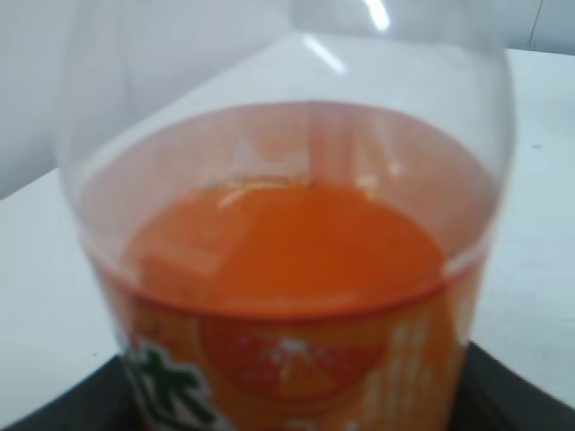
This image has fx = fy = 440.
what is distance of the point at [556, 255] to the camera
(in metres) 0.276 m
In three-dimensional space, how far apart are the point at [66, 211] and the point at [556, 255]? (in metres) 0.333 m
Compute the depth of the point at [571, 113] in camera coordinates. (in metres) 0.435 m
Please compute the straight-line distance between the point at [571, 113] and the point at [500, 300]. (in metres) 0.283 m
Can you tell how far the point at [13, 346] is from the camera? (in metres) 0.232 m
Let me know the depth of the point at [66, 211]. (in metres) 0.325 m
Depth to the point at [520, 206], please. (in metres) 0.316 m
